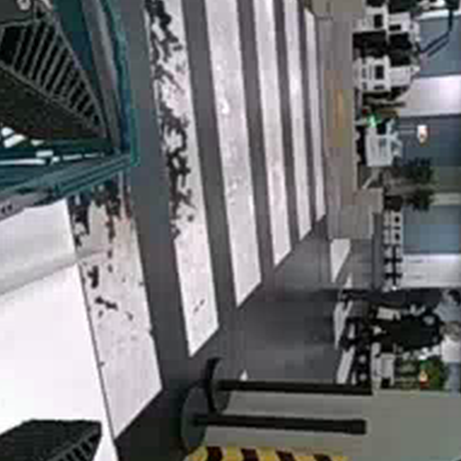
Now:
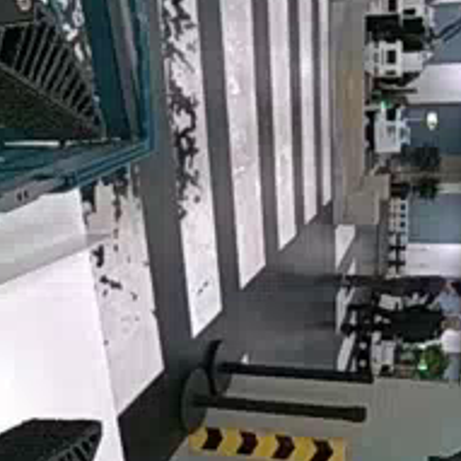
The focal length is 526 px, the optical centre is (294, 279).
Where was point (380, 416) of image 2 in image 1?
[381, 428]
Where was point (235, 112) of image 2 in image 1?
[226, 131]
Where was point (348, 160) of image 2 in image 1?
[340, 176]
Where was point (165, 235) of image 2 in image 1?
[159, 254]
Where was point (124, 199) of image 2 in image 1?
[117, 219]
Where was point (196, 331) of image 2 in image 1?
[194, 350]
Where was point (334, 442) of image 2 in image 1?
[335, 457]
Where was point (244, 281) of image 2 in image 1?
[241, 298]
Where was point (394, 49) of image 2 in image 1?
[382, 64]
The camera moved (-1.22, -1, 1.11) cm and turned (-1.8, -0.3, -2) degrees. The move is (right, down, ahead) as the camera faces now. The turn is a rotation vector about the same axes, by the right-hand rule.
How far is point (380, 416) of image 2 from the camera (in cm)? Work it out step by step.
Same point in image 1: (381, 428)
Lens distortion: small
Without the rotation = (381, 428) rotated by (1.8, 0.3, 2) degrees = (378, 413)
Disparity in y = 413 − 416 = -3 px, too small to triangulate
Depth by eye ≈ 279.0 cm
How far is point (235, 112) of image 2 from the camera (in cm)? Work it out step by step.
Same point in image 1: (226, 131)
Lens distortion: small
Without the rotation = (226, 131) rotated by (1.8, 0.3, 2) degrees = (234, 111)
Disparity in x = 234 − 235 = -1 px, too small to triangulate
Depth by eye ≈ 308.4 cm
